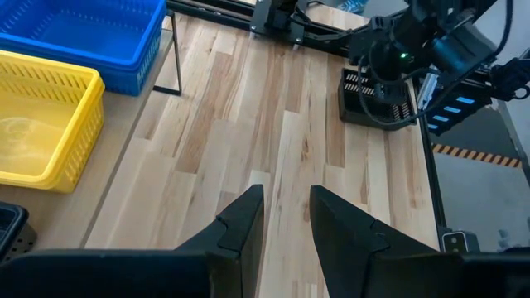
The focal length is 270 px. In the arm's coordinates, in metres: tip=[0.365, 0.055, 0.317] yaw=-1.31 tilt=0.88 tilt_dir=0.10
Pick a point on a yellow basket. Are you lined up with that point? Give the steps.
Yellow basket: pixel (52, 90)
Going straight down, the gripper lands at: (232, 273)
Offset right in the picture ≈ -0.208 m
Offset up in the picture ≈ 0.151 m
Picture right, in the arm's axes = (cos(yaw), sin(yaw)) = (cos(-1.31), sin(-1.31)) = (0.258, -0.966)
Picture up, in the arm's axes = (-sin(yaw), cos(yaw)) = (0.966, 0.258)
Move = offset right × picture right + offset up × picture up = -0.208 × (0.258, -0.966) + 0.151 × (0.966, 0.258) = (0.092, 0.240) m
Goal = tip + move = (0.365, 0.055) + (0.092, 0.240) = (0.457, 0.295) m
Distance to move = √(0.092² + 0.240²) = 0.257 m
Lined up (within 0.02 m)? 0.257 ≥ 0.02, so no
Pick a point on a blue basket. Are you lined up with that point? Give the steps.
Blue basket: pixel (98, 34)
Going straight down, the gripper lands at: (232, 273)
Offset right in the picture ≈ -0.204 m
Offset up in the picture ≈ 0.264 m
Picture right, in the arm's axes = (cos(yaw), sin(yaw)) = (cos(-1.31), sin(-1.31)) = (0.258, -0.966)
Picture up, in the arm's axes = (-sin(yaw), cos(yaw)) = (0.966, 0.258)
Move = offset right × picture right + offset up × picture up = -0.204 × (0.258, -0.966) + 0.264 × (0.966, 0.258) = (0.202, 0.265) m
Goal = tip + move = (0.365, 0.055) + (0.202, 0.265) = (0.567, 0.320) m
Distance to move = √(0.202² + 0.265²) = 0.333 m
Lined up (within 0.02 m)? 0.333 ≥ 0.02, so no
